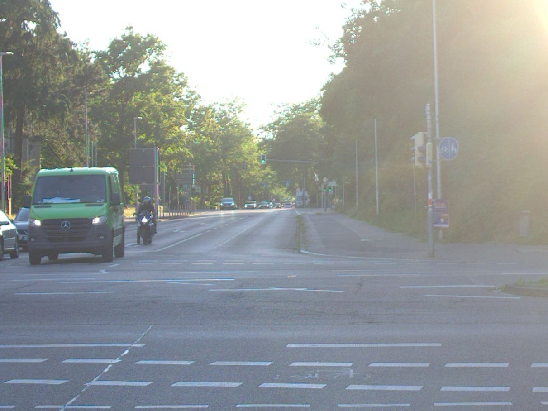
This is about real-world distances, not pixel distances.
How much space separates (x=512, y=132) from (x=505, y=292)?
2233cm

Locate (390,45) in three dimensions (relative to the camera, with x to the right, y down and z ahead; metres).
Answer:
(3.79, -5.19, 50.37)

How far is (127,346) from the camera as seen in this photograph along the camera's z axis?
51.5 feet

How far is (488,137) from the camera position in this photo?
46382 mm

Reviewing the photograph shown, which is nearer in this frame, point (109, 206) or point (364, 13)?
point (109, 206)

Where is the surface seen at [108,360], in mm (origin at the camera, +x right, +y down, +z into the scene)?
(-1520, 1421, 14315)

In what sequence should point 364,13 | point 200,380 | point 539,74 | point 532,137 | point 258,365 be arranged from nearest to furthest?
point 200,380 → point 258,365 → point 532,137 → point 539,74 → point 364,13

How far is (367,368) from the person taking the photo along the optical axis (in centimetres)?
1359

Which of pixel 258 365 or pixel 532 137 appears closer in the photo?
pixel 258 365

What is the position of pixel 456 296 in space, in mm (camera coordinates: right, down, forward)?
(2617, 1293, 22182)

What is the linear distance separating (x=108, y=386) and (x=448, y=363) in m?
3.21

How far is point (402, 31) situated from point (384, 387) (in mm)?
44557

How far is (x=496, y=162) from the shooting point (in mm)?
46710

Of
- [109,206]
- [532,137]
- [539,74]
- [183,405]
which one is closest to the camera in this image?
[183,405]

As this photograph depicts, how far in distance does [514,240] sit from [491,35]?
349 inches

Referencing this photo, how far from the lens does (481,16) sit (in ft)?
168

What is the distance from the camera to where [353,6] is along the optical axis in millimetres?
55326

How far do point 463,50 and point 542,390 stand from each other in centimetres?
3964

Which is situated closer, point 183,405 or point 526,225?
point 183,405

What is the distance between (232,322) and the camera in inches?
739

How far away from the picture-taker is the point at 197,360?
14466 mm

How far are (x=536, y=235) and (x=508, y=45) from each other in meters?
9.08

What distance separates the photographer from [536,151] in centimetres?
4459
